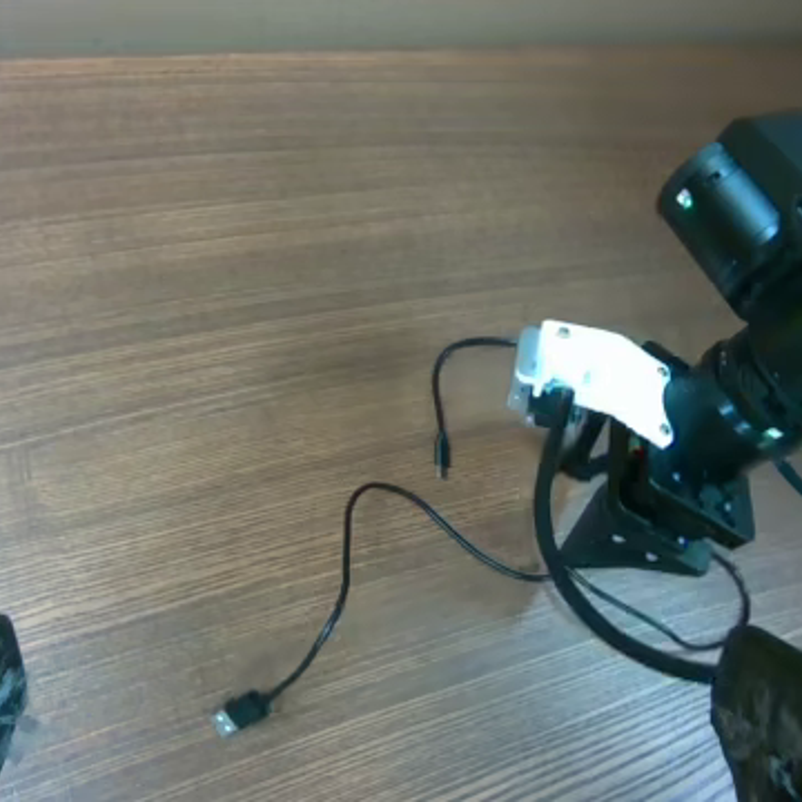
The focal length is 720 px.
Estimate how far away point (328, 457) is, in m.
0.423
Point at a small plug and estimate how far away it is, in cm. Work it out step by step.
Location: (246, 709)
Endpoints: (214, 725), (266, 699)
Size in the image = √((266 - 214)² + (725 - 699)²) = 58 px
Physical size ≈ 2.7 cm
Depth = focal length × physical size / size in the image = 720 × 2.7 / 58 = 33.5 cm
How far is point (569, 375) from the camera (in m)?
0.342
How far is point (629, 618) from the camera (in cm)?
42.9
